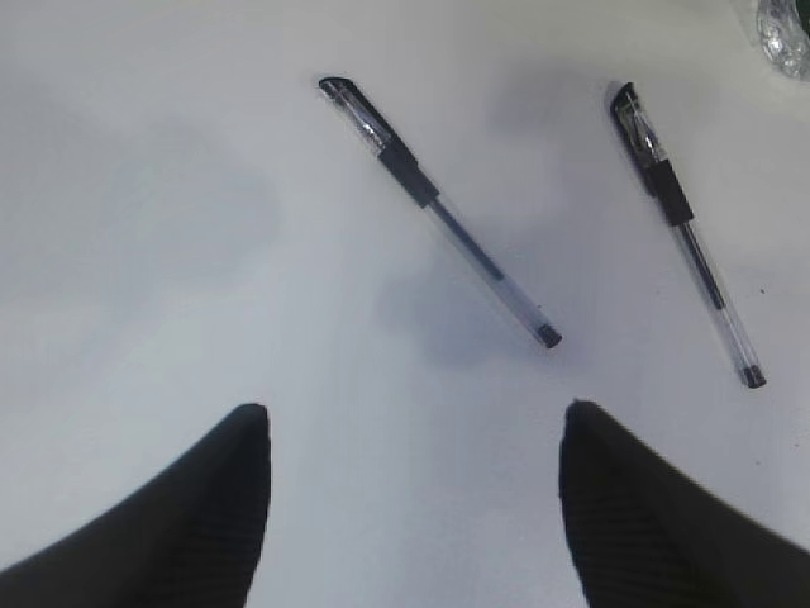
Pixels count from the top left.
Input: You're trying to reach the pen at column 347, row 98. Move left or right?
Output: left
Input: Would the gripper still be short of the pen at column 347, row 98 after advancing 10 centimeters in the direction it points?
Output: yes
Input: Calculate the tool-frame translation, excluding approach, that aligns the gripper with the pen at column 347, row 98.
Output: left: 2.8 centimeters, then up: 5.1 centimeters
